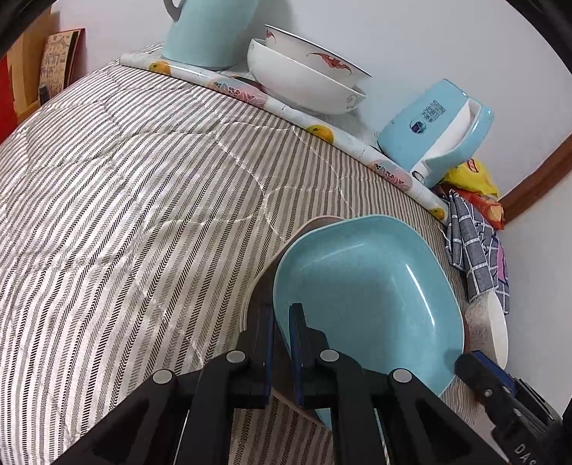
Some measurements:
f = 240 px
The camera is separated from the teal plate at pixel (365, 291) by 0.17 metres.
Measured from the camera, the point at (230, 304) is 0.15 metres away.
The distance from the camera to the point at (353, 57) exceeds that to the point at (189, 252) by 0.20 metres.
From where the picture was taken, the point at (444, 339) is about 0.14 metres away.
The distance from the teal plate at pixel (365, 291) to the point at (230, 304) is 0.10 metres.
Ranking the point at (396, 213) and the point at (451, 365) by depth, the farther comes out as the point at (396, 213).
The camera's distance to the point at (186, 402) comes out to 0.06 metres.
